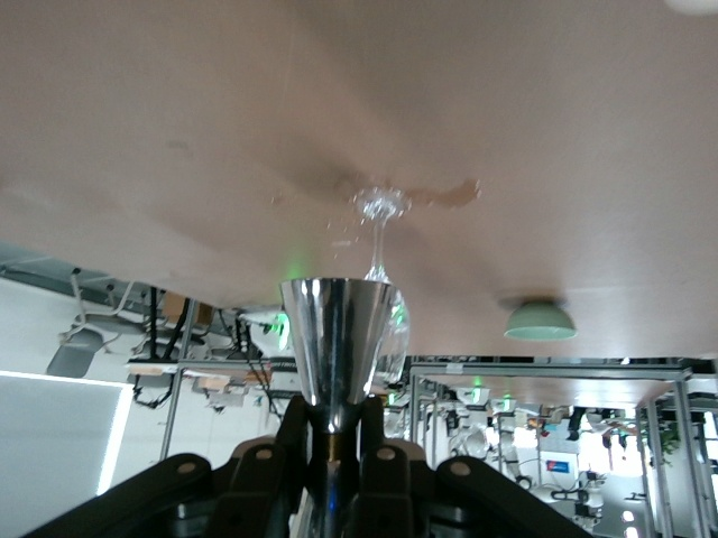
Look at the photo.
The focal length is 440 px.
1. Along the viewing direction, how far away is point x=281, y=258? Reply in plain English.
It's 702mm away.
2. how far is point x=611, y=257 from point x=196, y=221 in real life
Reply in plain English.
Roughly 572mm in a straight line.
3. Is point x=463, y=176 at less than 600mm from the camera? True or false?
True
